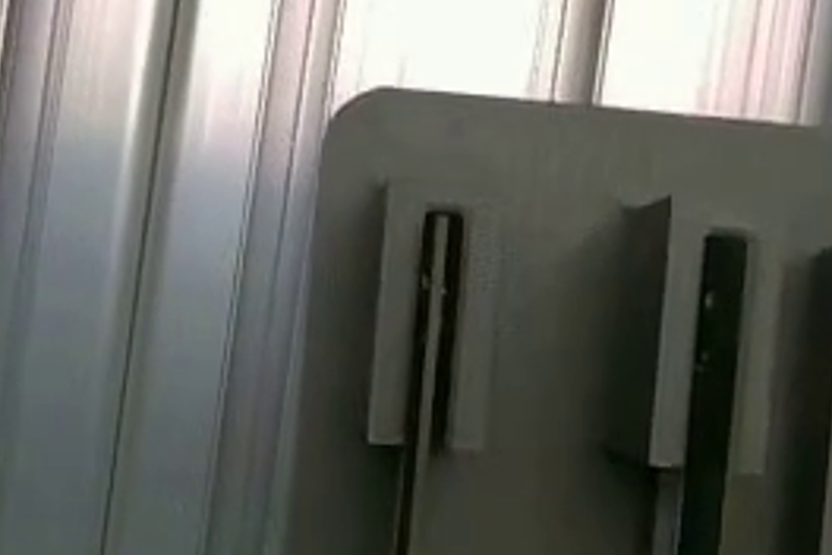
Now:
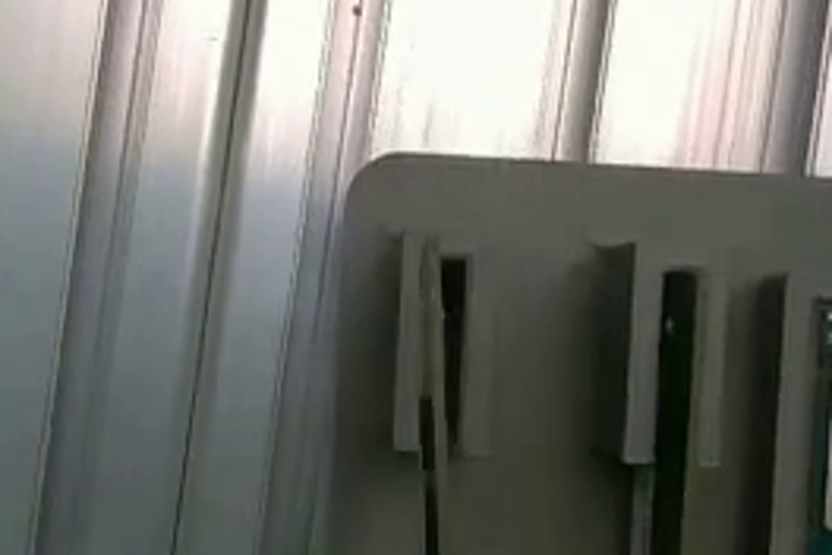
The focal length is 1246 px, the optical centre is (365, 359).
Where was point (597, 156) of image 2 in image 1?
[612, 106]
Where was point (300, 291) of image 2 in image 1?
[249, 269]
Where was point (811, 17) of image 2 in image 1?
out of view
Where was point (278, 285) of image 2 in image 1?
[223, 261]
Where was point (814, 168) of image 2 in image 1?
out of view
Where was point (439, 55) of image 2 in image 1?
out of view
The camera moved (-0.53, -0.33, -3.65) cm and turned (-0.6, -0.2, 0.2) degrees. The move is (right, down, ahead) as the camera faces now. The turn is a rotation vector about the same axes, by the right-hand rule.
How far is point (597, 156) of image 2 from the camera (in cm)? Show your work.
In image 1: (612, 106)
Lens distortion: small
Without the rotation = (612, 106) rotated by (0.6, 0.2, -0.2) degrees = (616, 91)
Parallax in y = 91 - 156 = -65 px
Pixels from centre = 91 - 359 = -268 px
Depth = (focal length · move down - pixels from centre · move ahead) / parallax = (1246 · (-0.33) - (-268) · (-3.65)) / (-65) = (-411.18 - 978.2) / (-65) = -1389.38 / (-65) = 21.4 cm
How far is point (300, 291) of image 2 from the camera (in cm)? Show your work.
In image 1: (249, 269)
Lens distortion: small
Without the rotation = (249, 269) rotated by (0.6, 0.2, -0.2) degrees = (253, 256)
Parallax in x = 253 - 300 = -47 px
Pixels from centre = 253 - 365 = -112 px
Depth = (focal length · move right - pixels from centre · move ahead) / parallax = (1246 · (-0.53) - (-112) · (-3.65)) / (-47) = (-660.38 - 408.8) / (-47) = -1069.18 / (-47) = 22.7 cm
